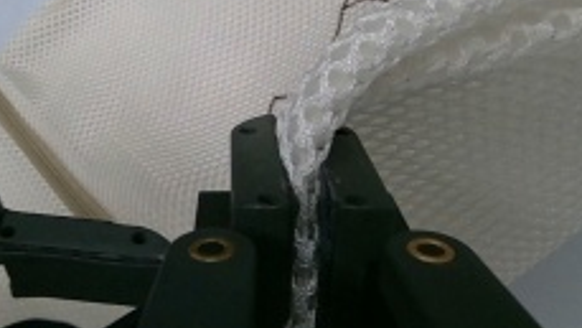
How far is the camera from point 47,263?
0.13m

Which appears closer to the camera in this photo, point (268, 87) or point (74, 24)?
point (268, 87)

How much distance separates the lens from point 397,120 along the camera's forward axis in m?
0.12

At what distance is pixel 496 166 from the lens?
0.441ft

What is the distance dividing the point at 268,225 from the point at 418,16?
4.5 centimetres

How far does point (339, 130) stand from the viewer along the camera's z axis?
0.10 meters

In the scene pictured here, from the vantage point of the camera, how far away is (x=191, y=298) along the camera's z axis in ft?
0.21

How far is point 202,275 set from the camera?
0.07 meters

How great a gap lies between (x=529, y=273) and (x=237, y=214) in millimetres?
137

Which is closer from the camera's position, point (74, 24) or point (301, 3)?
point (301, 3)

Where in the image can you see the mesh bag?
(517, 67)

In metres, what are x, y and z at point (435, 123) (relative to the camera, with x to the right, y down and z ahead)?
(0.031, -0.009, 0.123)

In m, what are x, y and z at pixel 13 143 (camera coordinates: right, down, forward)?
(-0.146, -0.011, 0.277)

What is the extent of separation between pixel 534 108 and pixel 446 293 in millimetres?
71

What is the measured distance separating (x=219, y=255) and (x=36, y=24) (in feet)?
0.94

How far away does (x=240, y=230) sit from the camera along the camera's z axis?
8.2 cm

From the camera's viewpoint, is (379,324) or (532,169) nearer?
(379,324)

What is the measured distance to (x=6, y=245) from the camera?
12.6 centimetres
